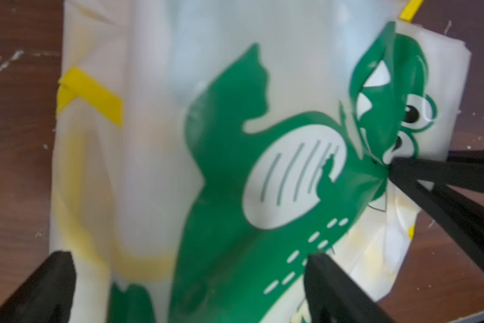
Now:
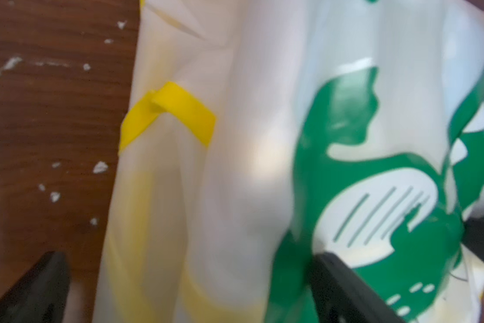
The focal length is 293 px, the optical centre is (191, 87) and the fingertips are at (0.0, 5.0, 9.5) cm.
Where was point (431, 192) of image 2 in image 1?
[339, 142]
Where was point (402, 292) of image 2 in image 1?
[321, 229]
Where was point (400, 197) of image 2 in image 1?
[310, 151]
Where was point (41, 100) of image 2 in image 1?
[40, 82]
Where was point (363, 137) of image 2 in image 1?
[266, 107]
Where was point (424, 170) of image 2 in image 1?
[326, 124]
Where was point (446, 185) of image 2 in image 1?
[349, 133]
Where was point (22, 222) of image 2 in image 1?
[32, 172]
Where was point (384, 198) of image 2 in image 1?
[296, 154]
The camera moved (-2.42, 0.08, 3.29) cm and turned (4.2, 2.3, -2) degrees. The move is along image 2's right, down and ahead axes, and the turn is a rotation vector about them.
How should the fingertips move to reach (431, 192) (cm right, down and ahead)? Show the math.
Match in image 1: (339, 142)
Lens distortion: small
Corrected for the turn = (339, 142) rotated by (-4.2, -2.3, 2) degrees = (325, 168)
Disparity in x = 325 - 431 = -106 px
Pixels from centre = 325 - 191 = 134 px
Depth = (focal length * move right - pixels from centre * move ahead) / disparity = (293 * (-2.42) - 134 * 3.29) / (-106) = (-709.06 - 440.86) / (-106) = -1149.92 / (-106) = 10.8 cm
Right of the camera ≈ 8.9 cm
Down from the camera ≈ 3.6 cm
From the fingertips = (right, down, depth) - fingertips = (8.9, 3.6, 10.8) - (0.0, 5.0, 9.5) = (8.9, -1.4, 1.3) cm
Between the fingers? no
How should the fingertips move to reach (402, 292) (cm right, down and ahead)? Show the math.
Match in image 1: (321, 229)
Lens distortion: small
Corrected for the turn = (321, 229) rotated by (-4.2, -2.3, 2) degrees = (307, 258)
Disparity in x = 307 - 402 = -95 px
Pixels from centre = 307 - 191 = 116 px
Depth = (focal length * move right - pixels from centre * move ahead) / disparity = (293 * (-2.42) - 116 * 3.29) / (-95) = (-709.06 - 381.64) / (-95) = -1090.7 / (-95) = 11.5 cm
Right of the camera ≈ 8.3 cm
Down from the camera ≈ 7.5 cm
From the fingertips = (right, down, depth) - fingertips = (8.3, 7.5, 11.5) - (0.0, 5.0, 9.5) = (8.3, 2.5, 2.0) cm
Between the fingers? no
